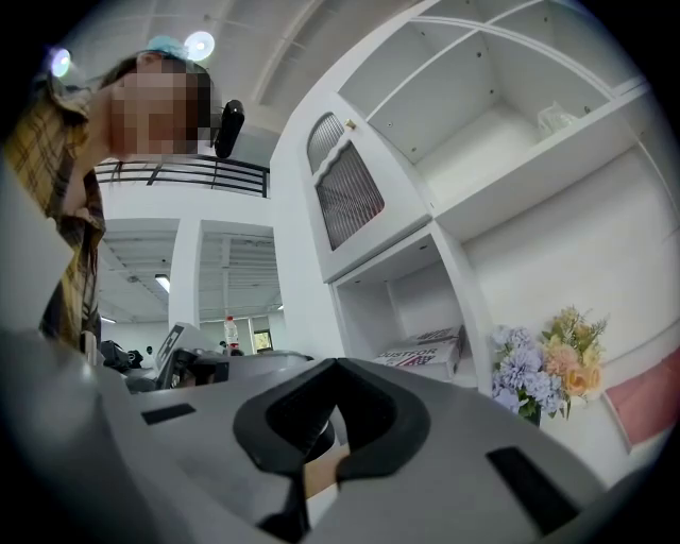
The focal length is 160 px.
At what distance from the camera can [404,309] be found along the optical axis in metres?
0.512

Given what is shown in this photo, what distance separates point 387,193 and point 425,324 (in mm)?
400

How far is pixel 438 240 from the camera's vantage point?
0.717 feet

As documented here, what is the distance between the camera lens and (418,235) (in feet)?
0.801

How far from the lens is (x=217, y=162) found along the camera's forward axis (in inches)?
62.98

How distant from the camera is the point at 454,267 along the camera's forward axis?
201 mm

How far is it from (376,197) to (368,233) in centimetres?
7.6

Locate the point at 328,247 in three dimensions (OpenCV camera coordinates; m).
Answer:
(-0.029, -0.067, 0.406)

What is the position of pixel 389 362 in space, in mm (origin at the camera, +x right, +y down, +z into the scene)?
(96, 175, 283)

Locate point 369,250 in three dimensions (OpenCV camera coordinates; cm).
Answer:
(5.6, -4.4, 30.3)

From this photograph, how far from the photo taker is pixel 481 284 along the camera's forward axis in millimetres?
335

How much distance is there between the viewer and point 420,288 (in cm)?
47.0

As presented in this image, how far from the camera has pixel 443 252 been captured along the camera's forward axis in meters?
0.213

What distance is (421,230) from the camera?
9.40 inches
